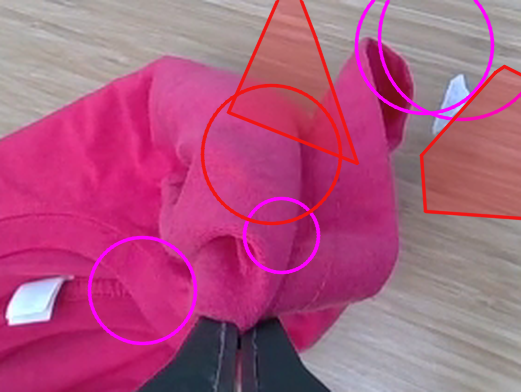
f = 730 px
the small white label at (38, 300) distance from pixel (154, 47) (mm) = 142
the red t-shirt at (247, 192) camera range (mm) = 149
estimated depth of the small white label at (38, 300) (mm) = 345
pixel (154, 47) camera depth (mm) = 383
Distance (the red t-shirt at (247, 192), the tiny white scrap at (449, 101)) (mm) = 205
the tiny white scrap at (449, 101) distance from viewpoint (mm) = 330
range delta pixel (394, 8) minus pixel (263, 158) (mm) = 184
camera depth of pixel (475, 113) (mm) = 326
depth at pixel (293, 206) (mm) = 154
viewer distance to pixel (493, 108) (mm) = 324
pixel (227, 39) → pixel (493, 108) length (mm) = 135
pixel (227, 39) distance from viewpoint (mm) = 371
